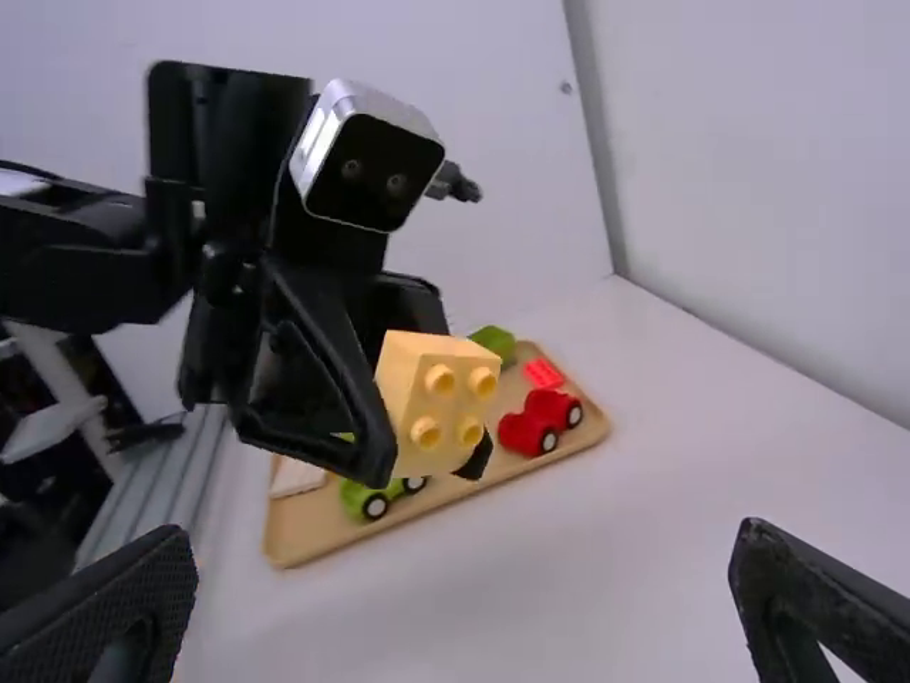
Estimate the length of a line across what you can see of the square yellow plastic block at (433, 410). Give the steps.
True size: about 4.3 cm
Endpoints: (427, 477), (441, 334)
Size in the image = sqrt((441 - 427)^2 + (477 - 334)^2) = 144 px
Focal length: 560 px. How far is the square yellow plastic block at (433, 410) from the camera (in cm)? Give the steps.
Distance = focal length * true size / size in the image = 560 * 4.3 / 144 = 16.7 cm
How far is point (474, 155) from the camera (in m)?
0.814
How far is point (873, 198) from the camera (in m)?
0.456
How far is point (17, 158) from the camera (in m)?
0.671
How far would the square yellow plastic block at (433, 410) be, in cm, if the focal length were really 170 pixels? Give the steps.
Distance = focal length * true size / size in the image = 170 * 4.3 / 144 = 5.1 cm
